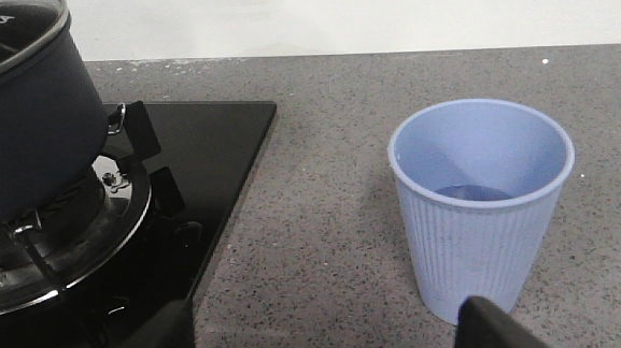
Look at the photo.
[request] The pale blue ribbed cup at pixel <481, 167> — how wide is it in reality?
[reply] 7.1 cm
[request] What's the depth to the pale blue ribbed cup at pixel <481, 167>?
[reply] 28.8 cm
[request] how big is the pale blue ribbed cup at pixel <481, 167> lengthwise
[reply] 11.3 cm
